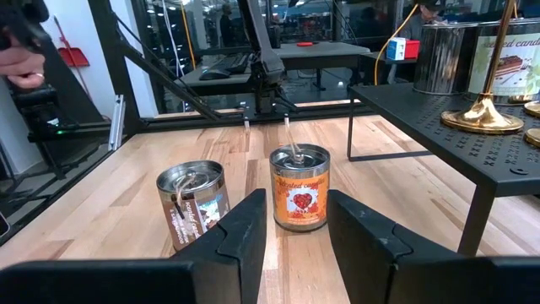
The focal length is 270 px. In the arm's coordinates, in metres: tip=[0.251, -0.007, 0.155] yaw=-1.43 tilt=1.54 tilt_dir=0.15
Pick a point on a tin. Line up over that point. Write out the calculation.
Tin: pixel (194, 212)
Spot straight below the gripper: below the image
Offset right in the image ~ -0.100 m
Offset up in the image ~ 0.151 m
Image right, in the arm's axes = (cos(yaw), sin(yaw)) = (cos(-1.43), sin(-1.43)) = (0.140, -0.990)
Image up, in the arm's axes = (-sin(yaw), cos(yaw)) = (0.990, 0.140)
Move = offset right * image right + offset up * image up = -0.100 * (0.140, -0.990) + 0.151 * (0.990, 0.140) = (0.135, 0.120) m
Goal = tip + move = (0.251, -0.007) + (0.135, 0.120) = (0.386, 0.113) m
Distance to move = sqrt(0.135**2 + 0.120**2) = 0.181 m
Lined up before moving (within 0.02 m)? 0.181 >= 0.02, so no
